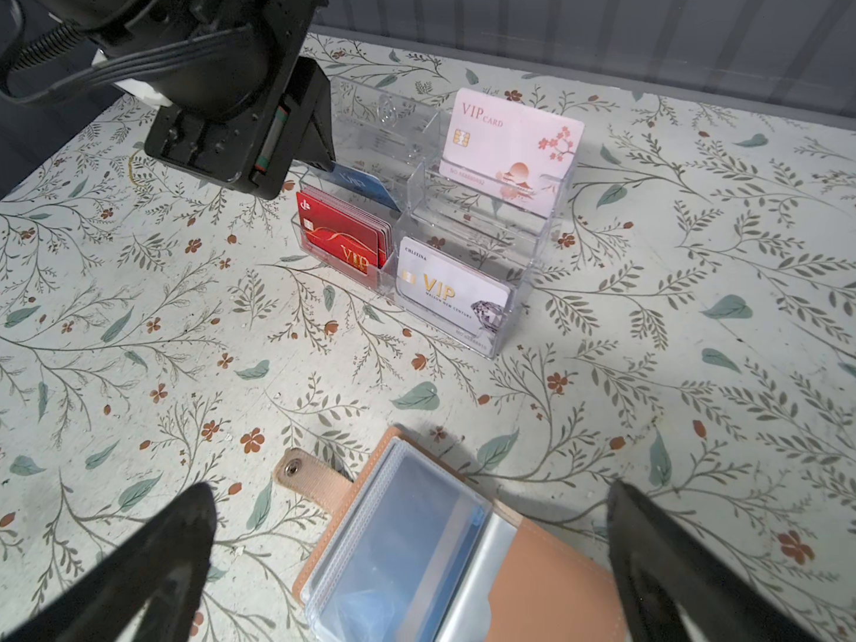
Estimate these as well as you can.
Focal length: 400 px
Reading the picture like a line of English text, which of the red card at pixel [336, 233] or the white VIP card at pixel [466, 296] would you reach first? The red card
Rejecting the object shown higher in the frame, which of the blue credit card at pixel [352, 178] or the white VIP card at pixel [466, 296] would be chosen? The white VIP card
